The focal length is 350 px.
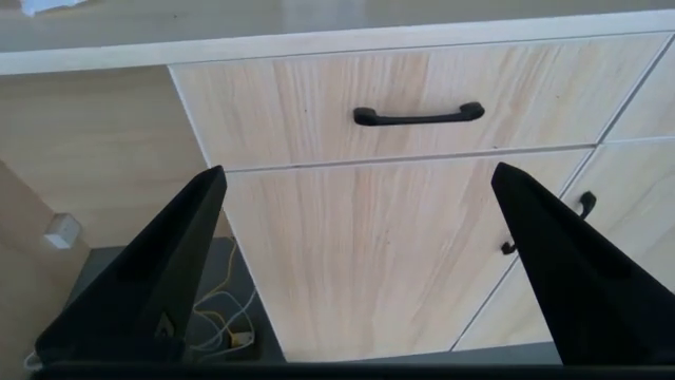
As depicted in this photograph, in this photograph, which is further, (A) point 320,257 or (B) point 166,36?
(A) point 320,257

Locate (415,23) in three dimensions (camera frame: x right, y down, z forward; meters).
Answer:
(0.071, -0.151, 0.309)

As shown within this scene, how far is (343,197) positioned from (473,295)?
0.477 m

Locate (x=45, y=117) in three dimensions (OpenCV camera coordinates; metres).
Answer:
(-0.728, -0.188, 0.862)

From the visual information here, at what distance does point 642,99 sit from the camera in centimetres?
41.7

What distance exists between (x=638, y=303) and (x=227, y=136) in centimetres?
35.7

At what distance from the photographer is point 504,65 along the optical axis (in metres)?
0.344

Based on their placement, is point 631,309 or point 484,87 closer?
point 631,309

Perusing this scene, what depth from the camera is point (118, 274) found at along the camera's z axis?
0.075m

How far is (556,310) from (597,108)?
0.436m

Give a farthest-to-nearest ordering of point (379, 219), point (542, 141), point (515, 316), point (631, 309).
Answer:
point (515, 316) → point (379, 219) → point (542, 141) → point (631, 309)

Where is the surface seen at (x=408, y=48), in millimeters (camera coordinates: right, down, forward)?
(67, -132, 315)

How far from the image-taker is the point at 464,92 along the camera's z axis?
36.2 centimetres

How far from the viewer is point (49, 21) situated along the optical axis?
0.323m

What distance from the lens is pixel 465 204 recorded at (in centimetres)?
53.4

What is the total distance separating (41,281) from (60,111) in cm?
55.8

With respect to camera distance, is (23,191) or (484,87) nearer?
(484,87)

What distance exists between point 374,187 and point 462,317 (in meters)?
0.583

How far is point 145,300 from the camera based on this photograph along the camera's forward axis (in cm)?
6.8

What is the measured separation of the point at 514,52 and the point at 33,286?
4.395 ft

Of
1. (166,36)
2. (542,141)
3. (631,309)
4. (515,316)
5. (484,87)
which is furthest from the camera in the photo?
(515,316)

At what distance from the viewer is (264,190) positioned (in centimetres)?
45.1

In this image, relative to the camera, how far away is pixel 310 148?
399 millimetres
